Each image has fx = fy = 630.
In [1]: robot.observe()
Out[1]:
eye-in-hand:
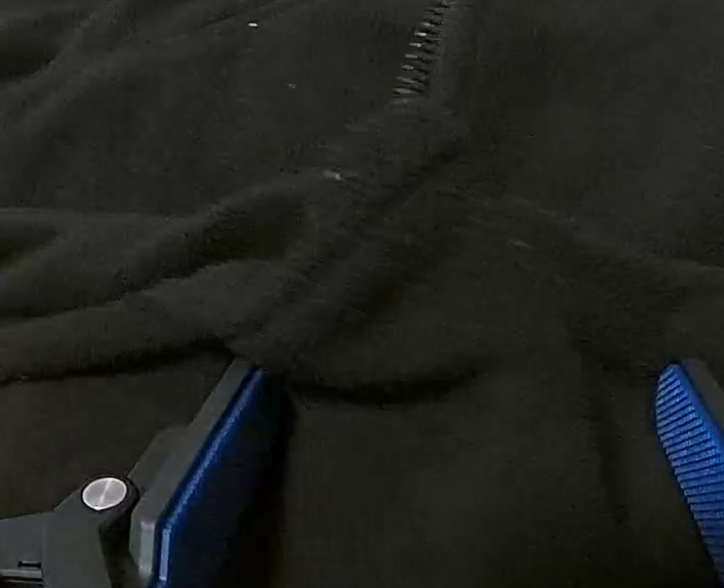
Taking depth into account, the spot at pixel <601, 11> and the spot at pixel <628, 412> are 0.090 meters apart.
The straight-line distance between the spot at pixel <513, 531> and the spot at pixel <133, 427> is 0.081 meters.
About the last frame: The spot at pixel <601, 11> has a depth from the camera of 0.128 meters.
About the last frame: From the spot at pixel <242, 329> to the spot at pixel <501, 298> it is 0.051 meters.
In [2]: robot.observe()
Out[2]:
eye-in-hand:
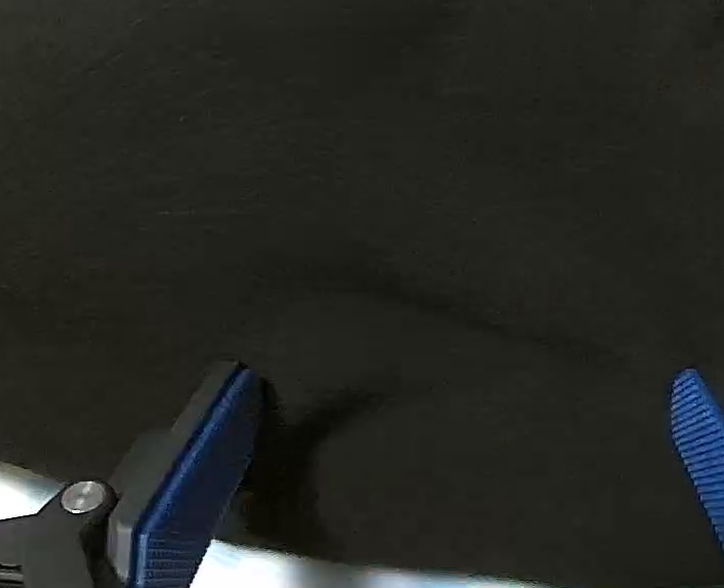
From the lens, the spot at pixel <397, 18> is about 0.160 meters away.
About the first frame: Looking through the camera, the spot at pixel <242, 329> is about 0.126 meters away.
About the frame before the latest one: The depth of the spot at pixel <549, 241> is 0.119 meters.
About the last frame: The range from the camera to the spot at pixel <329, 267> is 0.153 meters.
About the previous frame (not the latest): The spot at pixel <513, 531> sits 0.101 meters from the camera.
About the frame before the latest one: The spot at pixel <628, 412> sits 0.107 meters from the camera.
